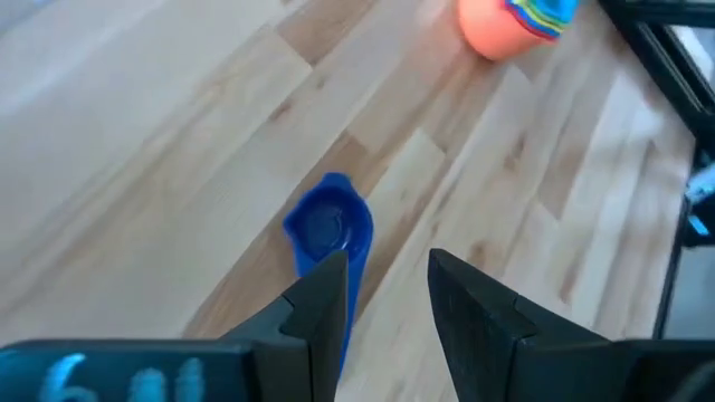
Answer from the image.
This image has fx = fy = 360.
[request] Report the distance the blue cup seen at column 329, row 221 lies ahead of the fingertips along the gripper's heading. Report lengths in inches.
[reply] Around 4.8 inches.
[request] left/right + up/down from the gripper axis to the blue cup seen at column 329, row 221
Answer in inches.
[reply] 1.2 inches left; 1.4 inches down.
